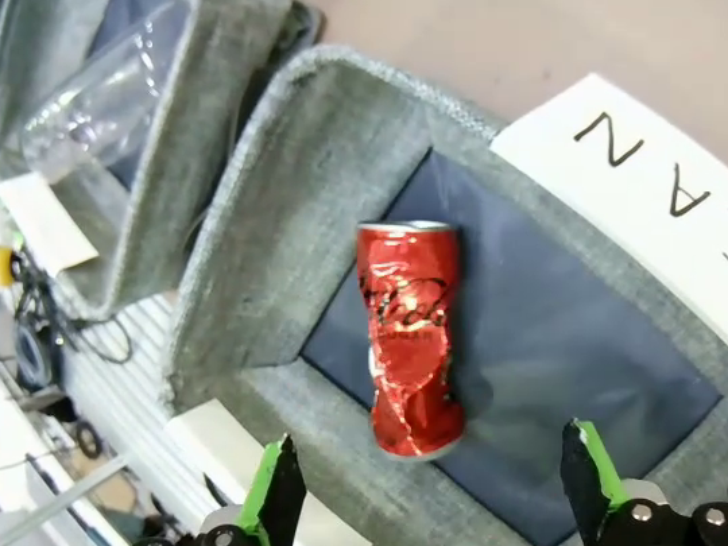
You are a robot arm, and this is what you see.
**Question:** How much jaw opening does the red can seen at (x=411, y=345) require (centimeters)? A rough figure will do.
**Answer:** 4 centimeters

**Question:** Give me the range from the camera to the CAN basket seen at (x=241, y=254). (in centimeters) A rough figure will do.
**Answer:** 25 centimeters

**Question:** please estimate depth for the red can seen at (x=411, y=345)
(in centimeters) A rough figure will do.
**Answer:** 25 centimeters

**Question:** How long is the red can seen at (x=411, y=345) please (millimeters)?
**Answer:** 123 millimeters

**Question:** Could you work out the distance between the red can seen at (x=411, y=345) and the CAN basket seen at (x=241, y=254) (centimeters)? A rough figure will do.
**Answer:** 10 centimeters

